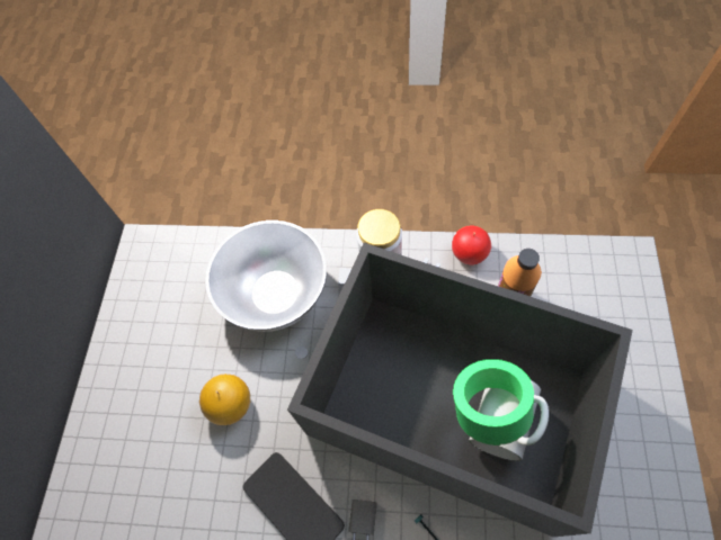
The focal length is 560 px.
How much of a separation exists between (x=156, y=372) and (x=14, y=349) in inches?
8.27

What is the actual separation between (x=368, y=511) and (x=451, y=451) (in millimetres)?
148

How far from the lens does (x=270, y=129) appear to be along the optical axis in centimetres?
235.8

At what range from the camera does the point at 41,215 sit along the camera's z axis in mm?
831

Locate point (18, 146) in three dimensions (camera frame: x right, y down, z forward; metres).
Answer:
(-0.478, -0.172, 0.778)

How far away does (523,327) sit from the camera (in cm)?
82.1

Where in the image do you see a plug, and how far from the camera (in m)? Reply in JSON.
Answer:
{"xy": [363, 518], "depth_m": 0.785}

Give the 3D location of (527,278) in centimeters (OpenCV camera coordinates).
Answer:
(24.9, 1.3, 82.9)

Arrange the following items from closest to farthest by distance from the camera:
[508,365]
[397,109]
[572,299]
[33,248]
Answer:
[508,365], [33,248], [572,299], [397,109]

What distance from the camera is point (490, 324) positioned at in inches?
33.65

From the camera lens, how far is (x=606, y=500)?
0.792 m

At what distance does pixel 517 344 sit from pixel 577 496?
10.14 inches

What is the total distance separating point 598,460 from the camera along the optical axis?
658 mm

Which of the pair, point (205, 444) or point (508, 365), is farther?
point (205, 444)

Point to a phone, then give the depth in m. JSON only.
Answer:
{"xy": [292, 502], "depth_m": 0.808}

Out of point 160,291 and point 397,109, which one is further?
point 397,109

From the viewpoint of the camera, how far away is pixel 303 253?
0.966 metres

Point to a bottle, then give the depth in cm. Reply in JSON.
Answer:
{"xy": [522, 272], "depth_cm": 82.5}

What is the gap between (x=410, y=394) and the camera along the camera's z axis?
0.874 metres

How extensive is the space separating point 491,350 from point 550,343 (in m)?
0.100
